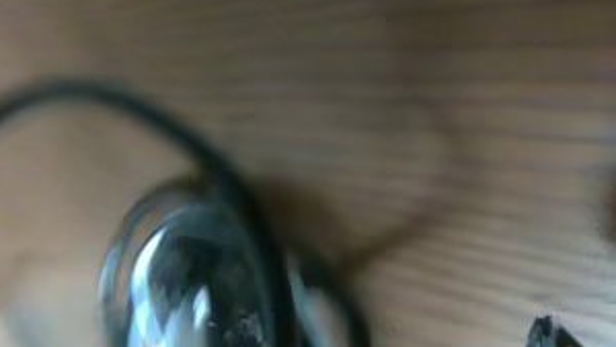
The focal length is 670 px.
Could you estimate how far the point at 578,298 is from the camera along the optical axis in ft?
0.363

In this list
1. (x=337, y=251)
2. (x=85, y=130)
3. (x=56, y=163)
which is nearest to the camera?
(x=337, y=251)

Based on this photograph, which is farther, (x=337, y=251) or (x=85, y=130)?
(x=85, y=130)

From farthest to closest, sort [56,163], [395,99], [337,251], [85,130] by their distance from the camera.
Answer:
[56,163], [85,130], [337,251], [395,99]

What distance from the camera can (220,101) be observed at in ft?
0.552

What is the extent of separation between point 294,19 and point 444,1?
38 millimetres

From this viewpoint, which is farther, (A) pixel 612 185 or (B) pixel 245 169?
(B) pixel 245 169

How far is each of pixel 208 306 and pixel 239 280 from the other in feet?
0.056

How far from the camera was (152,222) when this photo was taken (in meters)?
0.231

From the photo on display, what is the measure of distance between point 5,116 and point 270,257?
0.601ft

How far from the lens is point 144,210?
0.759 feet

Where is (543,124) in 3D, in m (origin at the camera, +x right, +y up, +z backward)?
(0.037, 0.008, -0.101)

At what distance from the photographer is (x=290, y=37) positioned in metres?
0.138

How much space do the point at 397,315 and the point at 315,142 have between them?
43mm

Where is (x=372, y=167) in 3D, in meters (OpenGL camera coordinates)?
(0.014, 0.001, -0.136)

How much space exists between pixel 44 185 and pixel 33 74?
6.4 centimetres

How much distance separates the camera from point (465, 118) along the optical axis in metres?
0.113

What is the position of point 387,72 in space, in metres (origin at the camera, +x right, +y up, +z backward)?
(0.015, 0.019, -0.122)

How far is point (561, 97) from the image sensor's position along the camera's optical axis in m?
0.097

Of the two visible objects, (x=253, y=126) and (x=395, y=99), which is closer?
(x=395, y=99)

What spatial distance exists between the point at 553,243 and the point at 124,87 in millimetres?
140

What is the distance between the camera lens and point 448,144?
118 millimetres

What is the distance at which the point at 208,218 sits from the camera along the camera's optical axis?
0.617 feet
